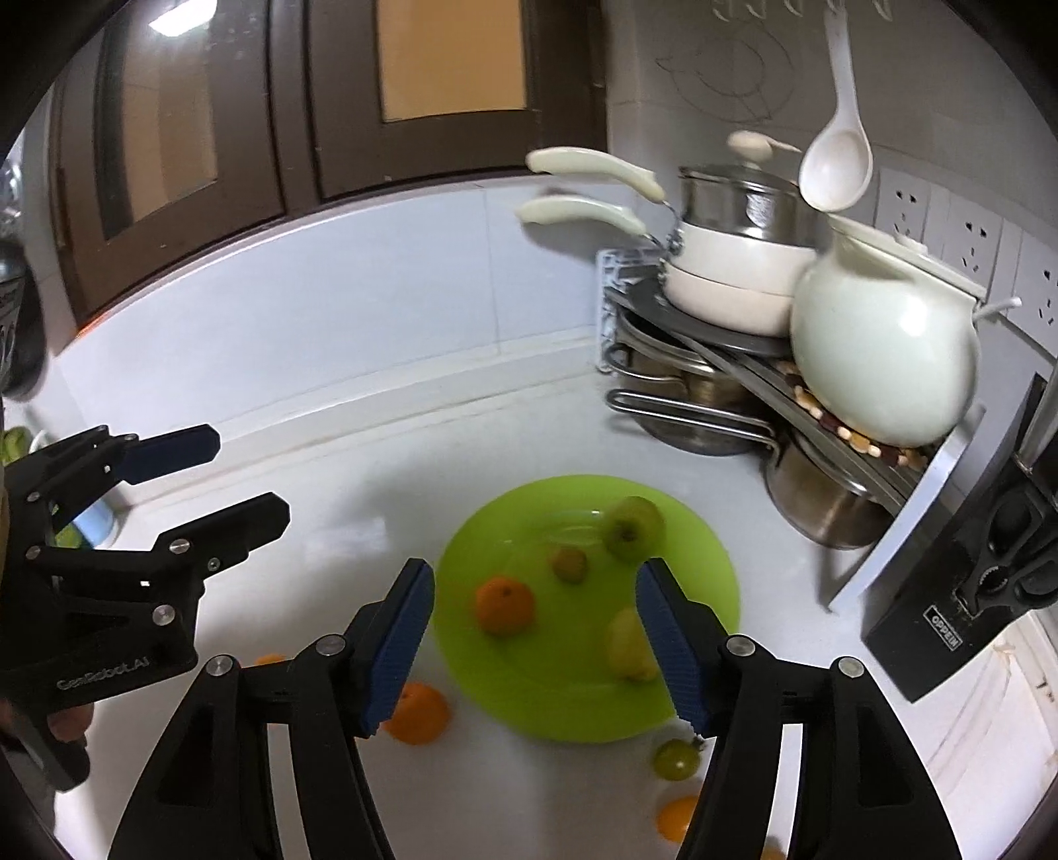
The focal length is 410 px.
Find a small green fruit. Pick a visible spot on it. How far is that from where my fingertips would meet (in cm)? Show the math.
Where the fingertips would meet: pixel (539, 566), depth: about 12.9 cm
Small green fruit: pixel (633, 526), depth: about 27.8 cm
Ahead = object depth - fingertip depth = 27.8 - 12.9 = 14.9 cm
Right of the fingertips: about 6.8 cm
Down from the fingertips: about 1.5 cm
Distance = sqrt(ahead^2 + right^2 + down^2) = sqrt(14.9^2 + 6.8^2 + 1.5^2) = 16.4 cm
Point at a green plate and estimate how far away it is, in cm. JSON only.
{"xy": [545, 679], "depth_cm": 23.1}
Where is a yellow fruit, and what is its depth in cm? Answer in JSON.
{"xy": [629, 658], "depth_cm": 20.6}
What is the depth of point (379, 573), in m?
0.303
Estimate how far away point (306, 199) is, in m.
0.331
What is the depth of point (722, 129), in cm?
30.0
